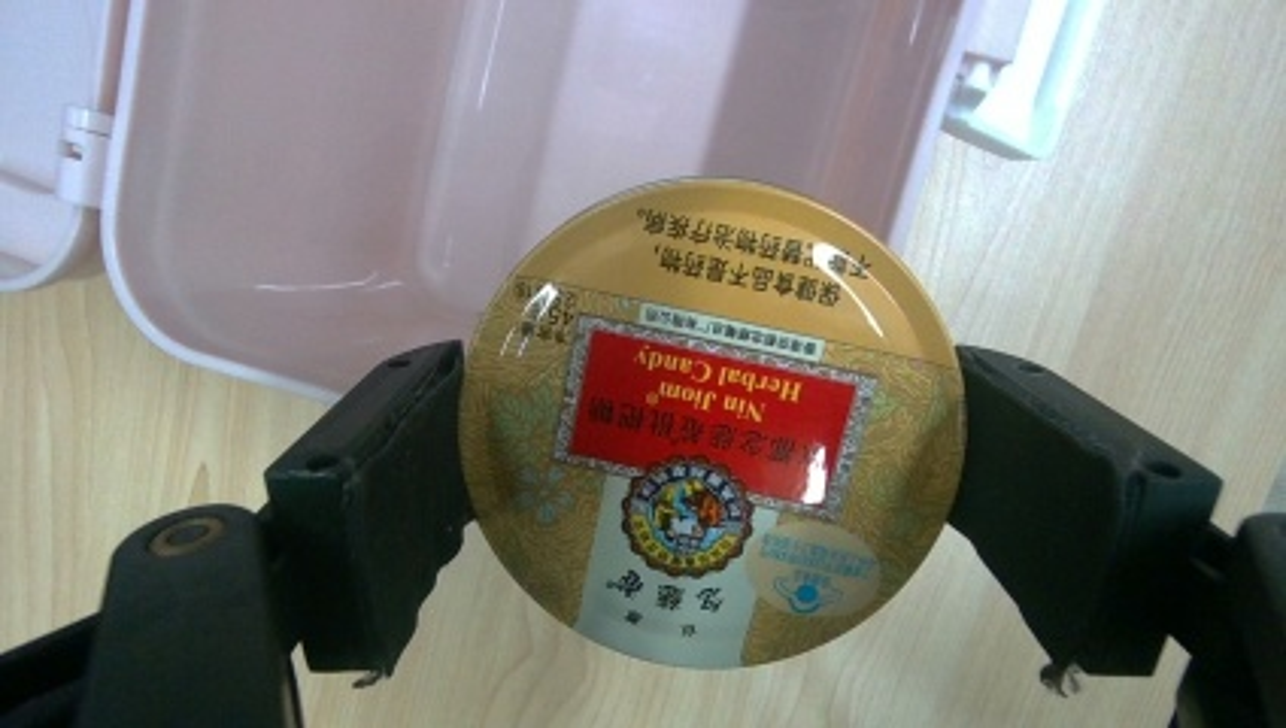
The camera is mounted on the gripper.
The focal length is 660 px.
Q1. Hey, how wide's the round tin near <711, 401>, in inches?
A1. About 2.6 in

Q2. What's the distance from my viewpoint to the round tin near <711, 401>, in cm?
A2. About 8.6 cm

